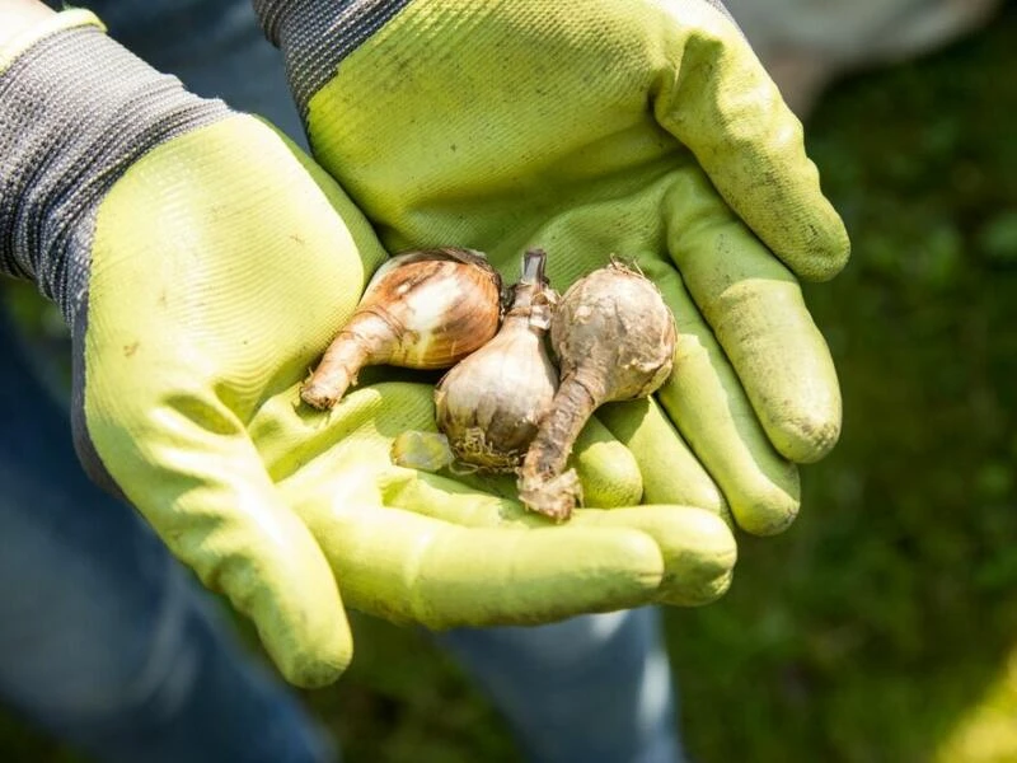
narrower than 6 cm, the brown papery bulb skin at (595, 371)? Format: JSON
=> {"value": true}
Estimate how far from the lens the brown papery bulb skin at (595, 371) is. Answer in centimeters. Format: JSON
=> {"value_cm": 52.1}
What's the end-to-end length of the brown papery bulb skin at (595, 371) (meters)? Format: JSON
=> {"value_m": 0.072}
